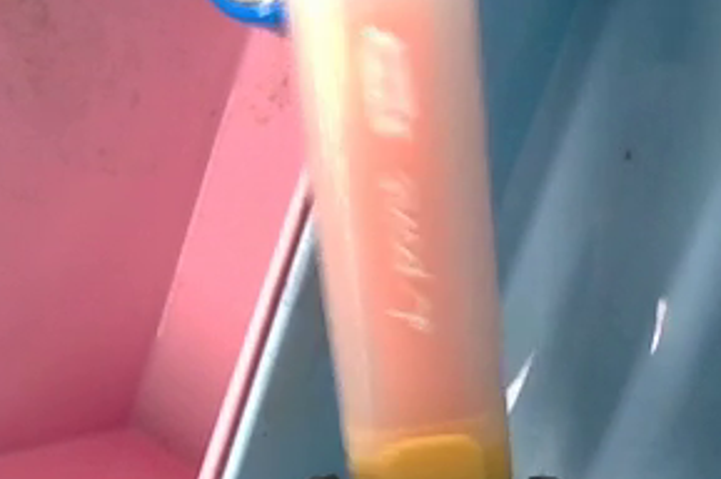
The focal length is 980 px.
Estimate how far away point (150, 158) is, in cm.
21.0
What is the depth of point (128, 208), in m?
0.212
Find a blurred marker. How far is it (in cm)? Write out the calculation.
Position in the image: (392, 208)
Opposite edges: (323, 276), (495, 263)
Apparent span = sqrt((495 - 323)^2 + (276 - 263)^2) = 172 px
Real span: about 2.2 cm
Distance = focal length * real span / apparent span = 980 * 2.2 / 172 = 12.5 cm
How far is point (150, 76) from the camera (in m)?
0.200
